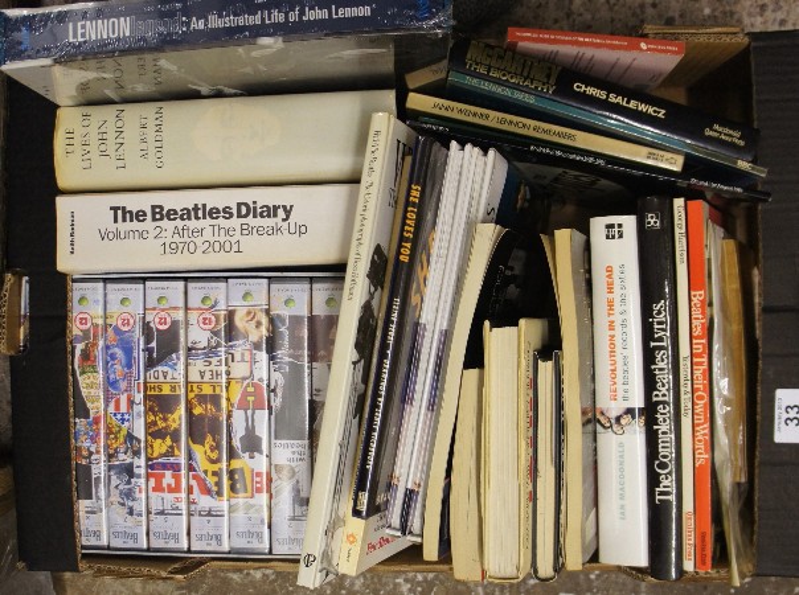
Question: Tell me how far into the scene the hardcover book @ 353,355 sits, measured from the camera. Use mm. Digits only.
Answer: 744

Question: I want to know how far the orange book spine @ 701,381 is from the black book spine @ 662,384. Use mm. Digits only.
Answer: 28

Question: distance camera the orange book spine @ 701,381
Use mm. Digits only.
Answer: 765

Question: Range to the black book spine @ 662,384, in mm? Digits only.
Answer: 761

